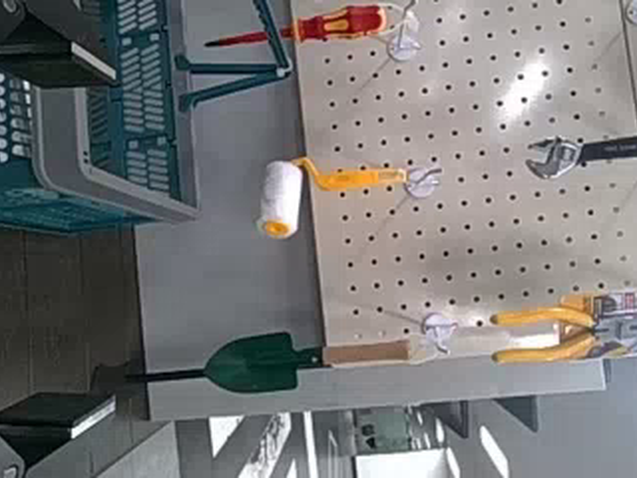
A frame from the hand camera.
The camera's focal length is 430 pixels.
Prompt: Distance of pixel (548, 80) from the lens? (in centimeters)
Response: 51.3 centimeters

Prompt: camera to pixel (90, 202) longer than camera to pixel (622, 144)? (Y/N)
Response: N

Prompt: From this vantage point, how far off is pixel (518, 243)? (in centimeters)
Response: 50.9 centimeters

Prompt: From the camera, how far is pixel (198, 96)? (in centimeters)
Response: 46.3 centimeters

Prompt: What's the camera's distance to pixel (586, 224)? (in centimeters)
Response: 50.0 centimeters

Prompt: Could you work out the distance between pixel (548, 80) and pixel (586, 224)? (in centimeters)
Response: 17.9 centimeters

